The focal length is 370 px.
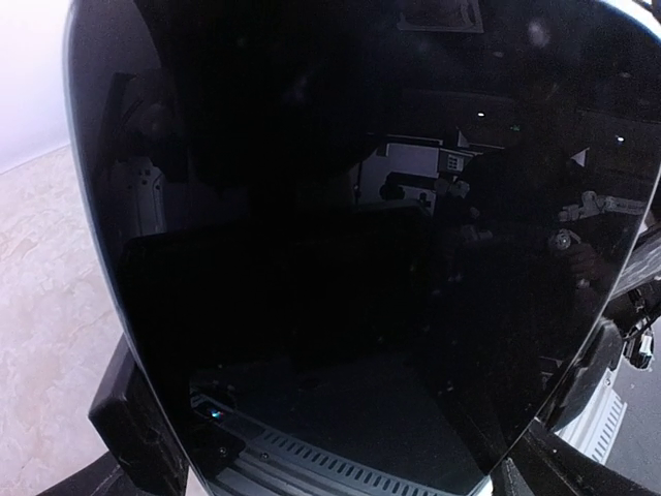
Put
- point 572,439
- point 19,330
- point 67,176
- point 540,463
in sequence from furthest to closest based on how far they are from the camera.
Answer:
point 67,176
point 572,439
point 19,330
point 540,463

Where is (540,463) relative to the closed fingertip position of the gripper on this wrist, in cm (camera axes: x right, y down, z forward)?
(4.6, -0.2, -3.1)

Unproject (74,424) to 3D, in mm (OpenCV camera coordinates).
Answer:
(-231, 158, 245)

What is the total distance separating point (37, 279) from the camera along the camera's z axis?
0.323 m

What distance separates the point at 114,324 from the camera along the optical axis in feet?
1.044

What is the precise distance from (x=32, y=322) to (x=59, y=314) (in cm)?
3.6

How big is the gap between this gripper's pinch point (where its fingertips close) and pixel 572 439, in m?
0.398

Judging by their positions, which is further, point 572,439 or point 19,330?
point 572,439

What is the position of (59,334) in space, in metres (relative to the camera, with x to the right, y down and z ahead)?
(-0.278, 0.087, 0.294)

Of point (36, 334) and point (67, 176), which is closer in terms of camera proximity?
point (36, 334)

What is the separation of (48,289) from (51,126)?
0.319 m

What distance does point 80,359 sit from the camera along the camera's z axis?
285 mm

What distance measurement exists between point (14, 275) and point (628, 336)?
84.0 cm

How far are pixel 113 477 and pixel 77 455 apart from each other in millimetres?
275

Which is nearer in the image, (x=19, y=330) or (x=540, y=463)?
(x=540, y=463)

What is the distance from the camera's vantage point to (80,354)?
28.8cm

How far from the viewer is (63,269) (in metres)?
0.341

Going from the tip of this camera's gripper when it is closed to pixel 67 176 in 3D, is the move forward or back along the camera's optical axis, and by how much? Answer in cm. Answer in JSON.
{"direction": "forward", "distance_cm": 33.8}

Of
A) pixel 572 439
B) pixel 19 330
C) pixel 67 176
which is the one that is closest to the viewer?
pixel 19 330

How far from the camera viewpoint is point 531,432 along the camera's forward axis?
0.232ft

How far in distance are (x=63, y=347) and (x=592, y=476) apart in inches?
15.81

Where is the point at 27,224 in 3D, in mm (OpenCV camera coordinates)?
(-402, -32, 364)

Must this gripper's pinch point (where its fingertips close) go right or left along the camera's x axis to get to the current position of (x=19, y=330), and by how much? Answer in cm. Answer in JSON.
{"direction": "left", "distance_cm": 33.3}

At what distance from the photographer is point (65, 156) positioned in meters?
0.457

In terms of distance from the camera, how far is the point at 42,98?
414mm

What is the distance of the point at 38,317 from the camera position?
296mm

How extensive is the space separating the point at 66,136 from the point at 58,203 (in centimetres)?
17.8
